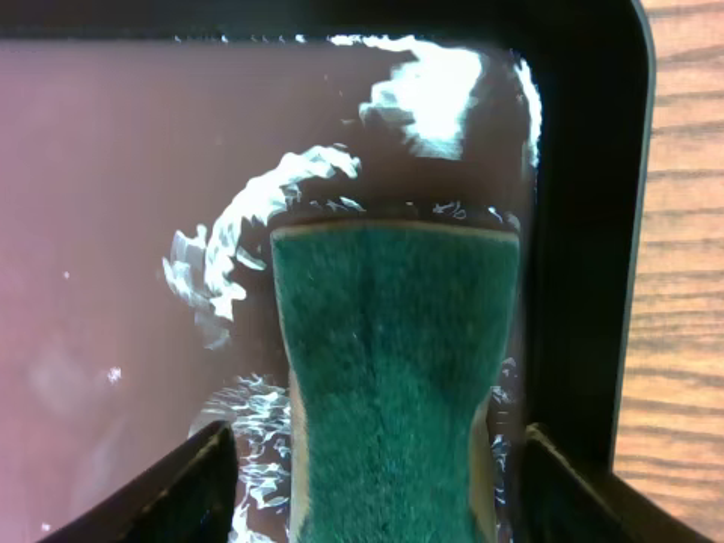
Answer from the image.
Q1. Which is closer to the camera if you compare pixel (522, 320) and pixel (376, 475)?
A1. Out of pixel (522, 320) and pixel (376, 475), closest to the camera is pixel (376, 475).

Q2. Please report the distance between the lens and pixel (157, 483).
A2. In camera coordinates, pixel (157, 483) has a depth of 6.9 centimetres.

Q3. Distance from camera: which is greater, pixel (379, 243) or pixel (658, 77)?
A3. Of the pair pixel (379, 243) and pixel (658, 77), the one farther out is pixel (658, 77).

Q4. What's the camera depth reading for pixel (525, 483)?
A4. In this image, the depth of pixel (525, 483) is roughly 9.1 centimetres.

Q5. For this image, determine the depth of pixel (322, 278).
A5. The camera's distance to pixel (322, 278) comes out to 10.0 centimetres.

